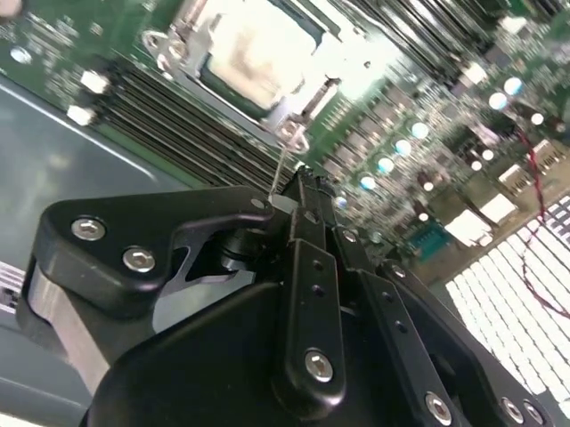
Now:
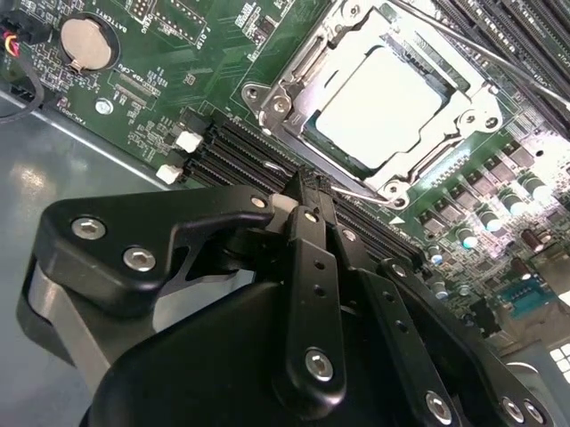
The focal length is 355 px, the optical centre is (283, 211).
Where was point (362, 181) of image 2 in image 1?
[261, 124]
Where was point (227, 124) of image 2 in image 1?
[134, 70]
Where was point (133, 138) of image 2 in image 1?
[51, 87]
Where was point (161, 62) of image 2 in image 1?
[69, 12]
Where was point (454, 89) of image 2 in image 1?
[325, 31]
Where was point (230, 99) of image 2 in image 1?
[133, 46]
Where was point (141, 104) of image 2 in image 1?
[55, 53]
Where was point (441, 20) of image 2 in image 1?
out of view
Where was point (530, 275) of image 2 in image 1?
[427, 215]
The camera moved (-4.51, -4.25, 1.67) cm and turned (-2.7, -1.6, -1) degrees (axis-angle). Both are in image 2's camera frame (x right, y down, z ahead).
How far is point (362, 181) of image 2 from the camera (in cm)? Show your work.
Match in image 1: (261, 124)
Lens distortion: small
Corrected for the turn = (261, 124) rotated by (2.7, 1.6, 1) degrees = (272, 106)
Shift in x = 272 - 362 = -90 px
Pixels from centre = 272 - 283 = -11 px
Depth = (focal length * move right - pixels from centre * move ahead) / shift = (355 * (-4.51) - (-11) * 1.67) / (-90) = (-1601.05 - (-18.37)) / (-90) = -1582.68 / (-90) = 17.6 cm
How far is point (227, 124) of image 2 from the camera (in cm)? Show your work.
Match in image 1: (134, 70)
Lens distortion: small
Corrected for the turn = (134, 70) rotated by (2.7, 1.6, 1) degrees = (145, 49)
Shift in x = 145 - 227 = -82 px
Pixels from centre = 145 - 283 = -138 px
Depth = (focal length * move right - pixels from centre * move ahead) / shift = (355 * (-4.51) - (-138) * 1.67) / (-82) = (-1601.05 - (-230.46)) / (-82) = -1370.59 / (-82) = 16.7 cm
